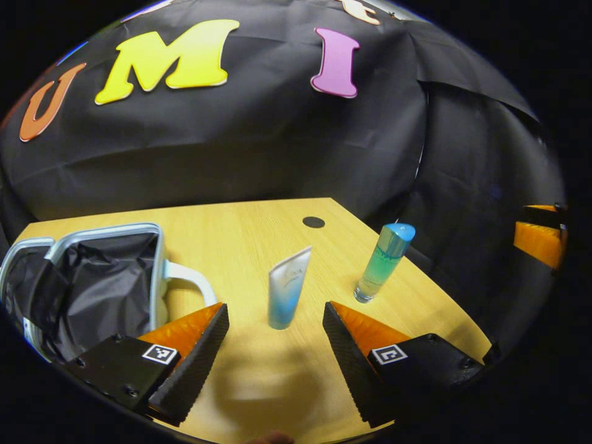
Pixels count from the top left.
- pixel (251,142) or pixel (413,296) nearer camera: Pixel (413,296)
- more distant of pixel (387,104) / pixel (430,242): Pixel (430,242)
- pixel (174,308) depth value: 19.8 cm
